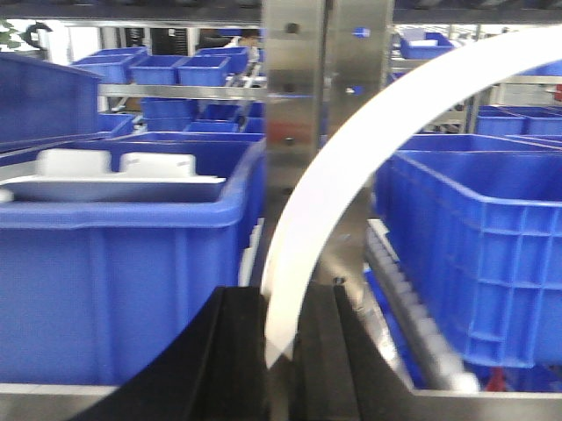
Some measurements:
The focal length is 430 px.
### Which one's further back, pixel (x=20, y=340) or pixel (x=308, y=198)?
Pixel (x=20, y=340)

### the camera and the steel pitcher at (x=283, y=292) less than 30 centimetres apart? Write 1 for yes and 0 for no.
Not visible

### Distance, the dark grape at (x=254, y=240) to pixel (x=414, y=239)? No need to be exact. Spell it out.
Dark grape not found

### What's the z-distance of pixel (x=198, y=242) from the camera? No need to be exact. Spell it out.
Thirty-four centimetres

